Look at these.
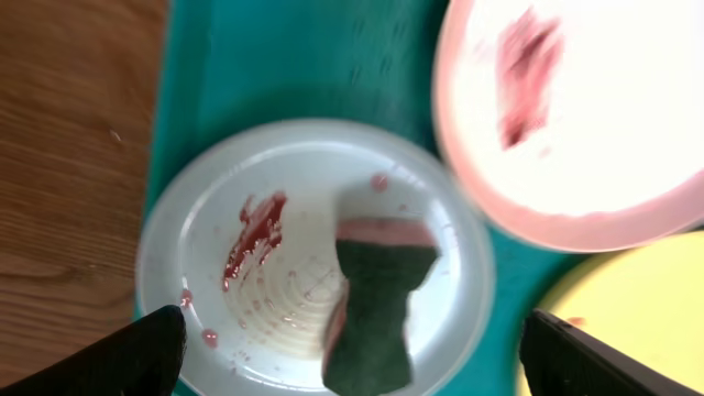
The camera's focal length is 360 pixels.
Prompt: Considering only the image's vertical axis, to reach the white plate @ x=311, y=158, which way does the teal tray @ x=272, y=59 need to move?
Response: Down

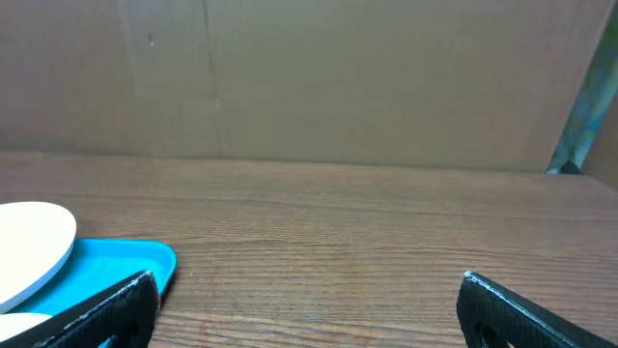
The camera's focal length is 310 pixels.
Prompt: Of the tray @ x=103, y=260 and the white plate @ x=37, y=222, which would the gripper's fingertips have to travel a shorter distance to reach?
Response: The tray

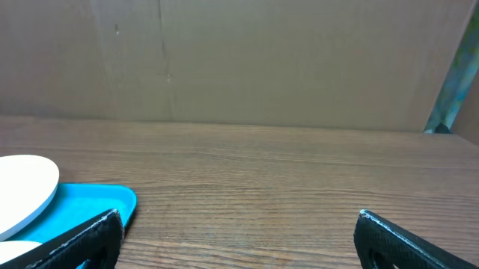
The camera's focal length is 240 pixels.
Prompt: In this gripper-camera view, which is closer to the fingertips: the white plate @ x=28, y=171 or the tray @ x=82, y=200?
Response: The tray

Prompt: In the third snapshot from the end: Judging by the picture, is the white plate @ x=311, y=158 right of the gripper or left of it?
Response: Left

